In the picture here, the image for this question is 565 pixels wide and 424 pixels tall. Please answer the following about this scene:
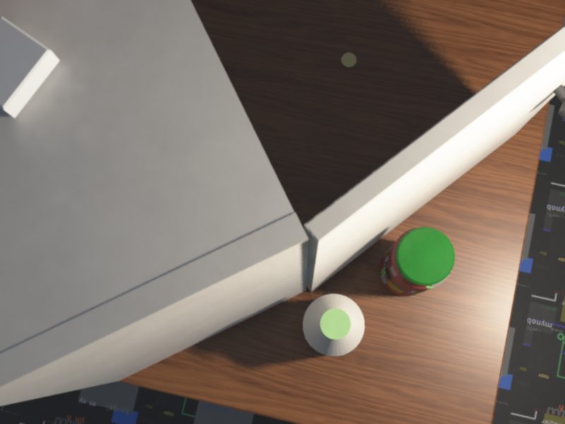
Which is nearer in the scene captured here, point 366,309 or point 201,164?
point 201,164

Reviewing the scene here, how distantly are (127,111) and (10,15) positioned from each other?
0.099 meters

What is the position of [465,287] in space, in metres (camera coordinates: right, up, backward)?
(0.216, -0.089, -0.913)

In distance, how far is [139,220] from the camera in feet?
1.517

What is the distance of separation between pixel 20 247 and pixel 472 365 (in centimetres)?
59.7

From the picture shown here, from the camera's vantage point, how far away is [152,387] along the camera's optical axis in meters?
0.904

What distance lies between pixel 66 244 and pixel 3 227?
1.54 inches

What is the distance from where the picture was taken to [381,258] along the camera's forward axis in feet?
2.992

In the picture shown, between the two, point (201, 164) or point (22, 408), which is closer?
point (201, 164)

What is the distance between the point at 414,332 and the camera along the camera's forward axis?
2.972ft

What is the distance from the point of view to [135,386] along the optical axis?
1.536m

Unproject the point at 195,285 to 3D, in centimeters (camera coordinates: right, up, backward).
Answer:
(-5.1, -4.3, -45.5)

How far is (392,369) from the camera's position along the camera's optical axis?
900mm

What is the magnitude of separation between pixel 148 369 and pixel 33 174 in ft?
1.591

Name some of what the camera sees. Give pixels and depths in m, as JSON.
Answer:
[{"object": "bottle", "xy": [333, 325], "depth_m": 0.757}, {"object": "jar", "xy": [417, 261], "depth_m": 0.766}]

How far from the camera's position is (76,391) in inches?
60.54

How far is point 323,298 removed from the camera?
80.4 cm

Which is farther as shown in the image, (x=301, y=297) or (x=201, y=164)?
(x=301, y=297)
